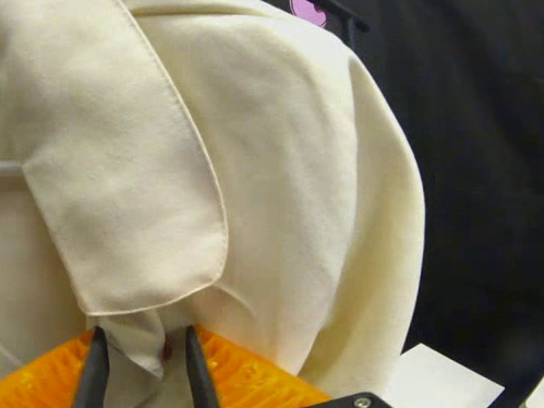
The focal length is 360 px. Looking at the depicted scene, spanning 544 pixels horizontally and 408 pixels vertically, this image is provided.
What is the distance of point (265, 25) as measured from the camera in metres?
0.099

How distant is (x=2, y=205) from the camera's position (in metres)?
0.115

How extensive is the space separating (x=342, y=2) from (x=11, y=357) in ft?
4.179

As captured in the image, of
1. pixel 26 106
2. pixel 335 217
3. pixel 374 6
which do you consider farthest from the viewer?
pixel 374 6

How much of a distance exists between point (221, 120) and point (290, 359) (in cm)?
10.6

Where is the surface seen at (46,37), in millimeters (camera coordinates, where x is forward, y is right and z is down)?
(77, -64, -58)

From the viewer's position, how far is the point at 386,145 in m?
0.126

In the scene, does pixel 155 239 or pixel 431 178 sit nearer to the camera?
pixel 155 239

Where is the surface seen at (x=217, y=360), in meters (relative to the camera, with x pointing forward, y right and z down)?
(0.111, -0.014, 0.062)

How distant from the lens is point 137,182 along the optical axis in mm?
95

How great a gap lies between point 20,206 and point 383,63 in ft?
4.176

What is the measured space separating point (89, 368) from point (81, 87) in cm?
10.4

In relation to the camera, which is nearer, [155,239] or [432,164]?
[155,239]

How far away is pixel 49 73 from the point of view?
0.079 m

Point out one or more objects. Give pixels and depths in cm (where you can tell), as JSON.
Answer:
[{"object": "shirt", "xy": [269, 154], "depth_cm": 10.7}, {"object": "white sheet", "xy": [444, 388]}]

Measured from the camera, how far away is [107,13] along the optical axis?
0.086 metres

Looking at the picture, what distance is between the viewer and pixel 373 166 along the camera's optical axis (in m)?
0.132

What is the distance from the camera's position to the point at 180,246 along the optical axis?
0.336ft
